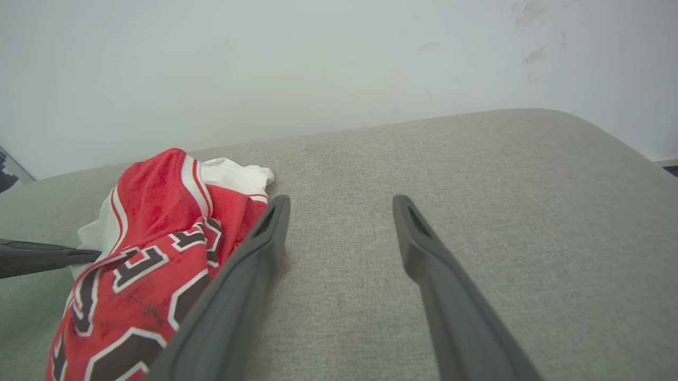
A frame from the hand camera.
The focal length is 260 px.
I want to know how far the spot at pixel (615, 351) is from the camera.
Roughly 13.8 centimetres.

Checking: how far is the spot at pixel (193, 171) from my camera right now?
Roughly 24.2 centimetres.

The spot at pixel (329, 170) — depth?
Roughly 31.2 centimetres.

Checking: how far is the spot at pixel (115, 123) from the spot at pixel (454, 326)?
Roughly 83.6 centimetres.

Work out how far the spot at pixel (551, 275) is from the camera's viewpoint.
Roughly 17.7 centimetres.

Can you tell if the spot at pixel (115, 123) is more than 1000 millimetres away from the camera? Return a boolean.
False

